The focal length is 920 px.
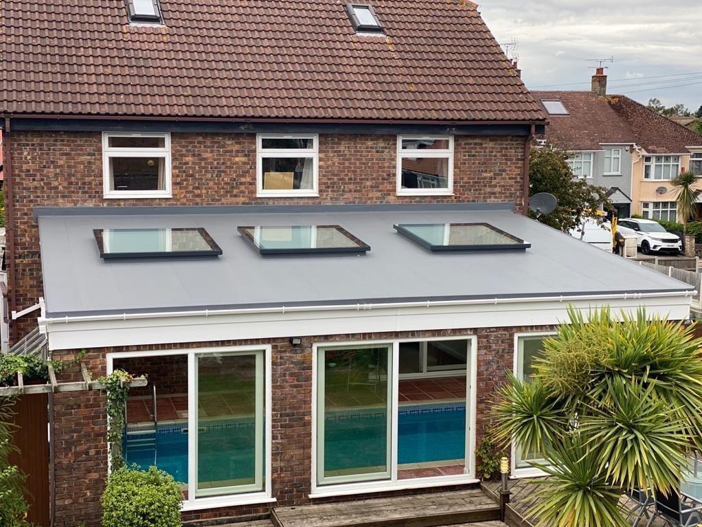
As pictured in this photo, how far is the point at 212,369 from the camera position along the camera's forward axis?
12.0 m

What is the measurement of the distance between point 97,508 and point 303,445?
275cm

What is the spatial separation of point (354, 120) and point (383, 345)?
6295 mm

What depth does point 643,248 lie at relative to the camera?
46.1m

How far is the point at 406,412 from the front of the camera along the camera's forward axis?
13155mm

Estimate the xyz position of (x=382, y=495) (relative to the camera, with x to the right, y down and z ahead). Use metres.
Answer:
(0.43, 3.22, 12.78)

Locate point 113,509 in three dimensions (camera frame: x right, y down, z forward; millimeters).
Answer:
(-2736, 2836, 10616)

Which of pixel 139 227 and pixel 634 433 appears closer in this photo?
pixel 634 433

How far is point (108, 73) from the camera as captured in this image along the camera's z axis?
17.0 m

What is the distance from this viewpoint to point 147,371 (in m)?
12.7

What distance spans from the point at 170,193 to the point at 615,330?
953cm

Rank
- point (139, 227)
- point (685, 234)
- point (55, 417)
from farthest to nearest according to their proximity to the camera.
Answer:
point (685, 234)
point (139, 227)
point (55, 417)

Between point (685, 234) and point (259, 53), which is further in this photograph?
point (685, 234)

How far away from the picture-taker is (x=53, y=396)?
11.4 meters

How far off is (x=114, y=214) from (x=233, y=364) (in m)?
5.78

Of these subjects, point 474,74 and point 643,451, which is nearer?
point 643,451

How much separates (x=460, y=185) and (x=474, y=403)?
21.8ft

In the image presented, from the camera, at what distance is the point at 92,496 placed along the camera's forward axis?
11.6m

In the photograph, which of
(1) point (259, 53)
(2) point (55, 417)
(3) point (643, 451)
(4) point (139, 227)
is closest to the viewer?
(3) point (643, 451)

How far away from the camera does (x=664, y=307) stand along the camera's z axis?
13711 millimetres

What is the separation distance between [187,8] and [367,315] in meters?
9.71

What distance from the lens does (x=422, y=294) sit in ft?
41.6

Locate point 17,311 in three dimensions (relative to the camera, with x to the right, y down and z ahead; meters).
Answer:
(-5.88, 0.85, 16.23)
